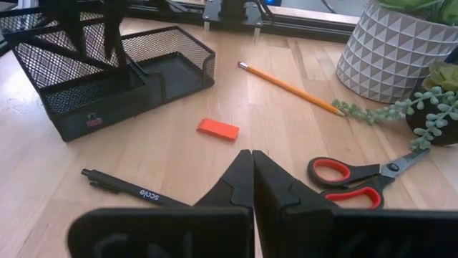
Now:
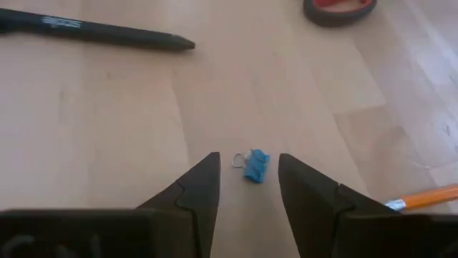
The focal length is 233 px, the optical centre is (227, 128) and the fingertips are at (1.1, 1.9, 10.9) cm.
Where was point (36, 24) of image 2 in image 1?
[135, 194]
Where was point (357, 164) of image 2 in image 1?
out of view
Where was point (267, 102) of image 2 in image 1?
out of view
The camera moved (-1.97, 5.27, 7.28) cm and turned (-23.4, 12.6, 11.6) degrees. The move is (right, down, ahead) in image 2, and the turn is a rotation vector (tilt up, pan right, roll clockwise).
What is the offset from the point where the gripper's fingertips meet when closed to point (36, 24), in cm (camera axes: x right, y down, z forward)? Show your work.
Match in image 1: (135, 194)
Lens distortion: small
Without the rotation = (135, 194) rotated by (23.4, -12.6, -11.6) degrees = (82, 123)
Disparity in y = 123 - 24 = 99 px
Pixels from centre = 123 - 128 = -5 px
Depth = (focal length * move down - pixels from centre * move ahead) / disparity = (233 * 5.27 - (-5) * 7.28) / 99 = (1227.91 - (-36.4)) / 99 = 1264.31 / 99 = 12.8 cm
Right of the camera ≈ -10.7 cm
Down from the camera ≈ -5.8 cm
From the fingertips = (right, down, depth) - fingertips = (-10.7, -5.8, 12.8) - (1.1, 1.9, 10.9) = (-11.8, -7.7, 1.9) cm
Is that point where the fingertips would close? no
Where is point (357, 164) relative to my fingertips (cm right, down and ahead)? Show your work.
Match in image 1: out of view, so can't triangulate
Depth ≈ 13.6 cm
Right of the camera = (x - centre x) * depth / focal length = (357 - 227) * 13.6 / 233 = 7.6 cm
Down from the camera = (y - centre y) * depth / focal length = (164 - 128) * 13.6 / 233 = 2.1 cm
From the fingertips = (right, down, depth) - fingertips = (7.6, 2.1, 13.6) - (1.1, 1.9, 10.9) = (6.5, 0.2, 2.7) cm
Is that point where the fingertips would close? no
